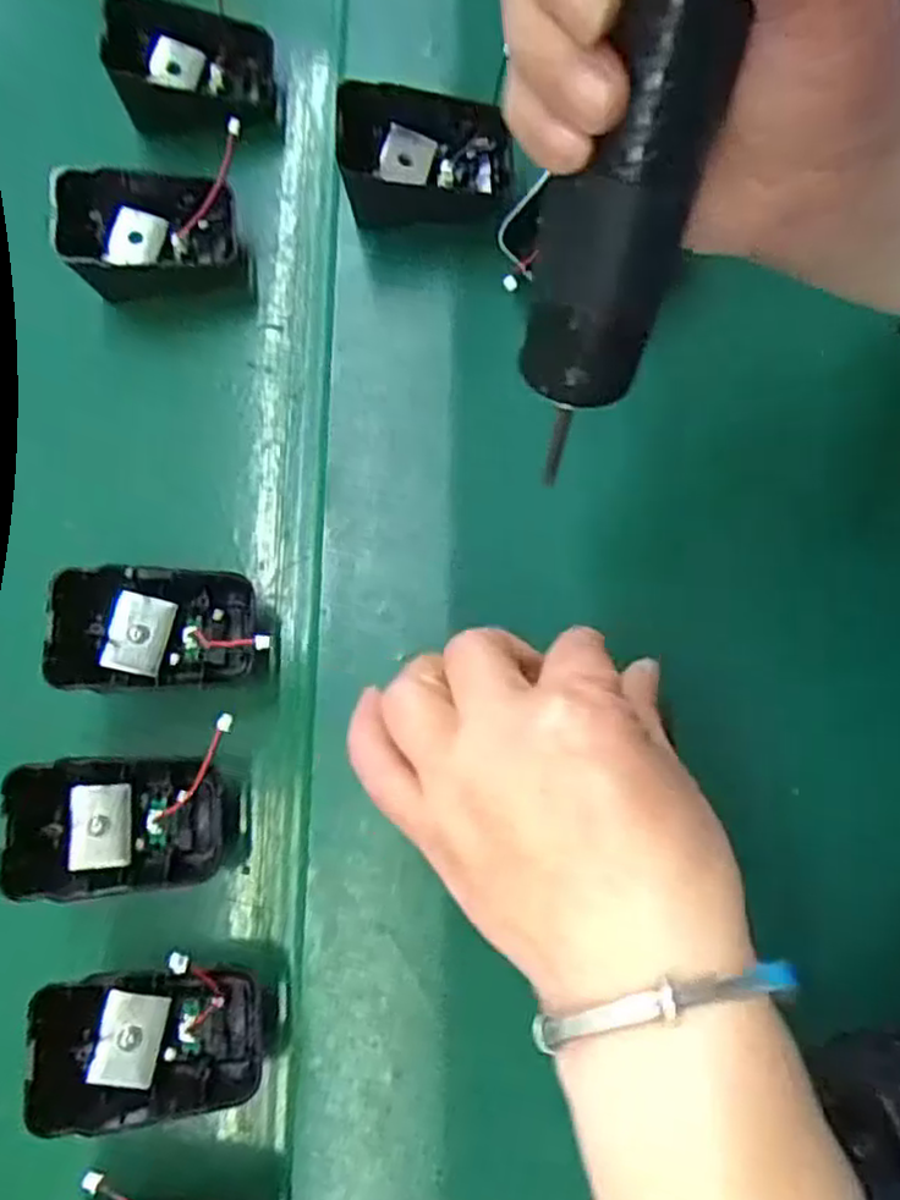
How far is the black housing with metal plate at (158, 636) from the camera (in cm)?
29.7
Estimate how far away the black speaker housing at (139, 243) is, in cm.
33.8
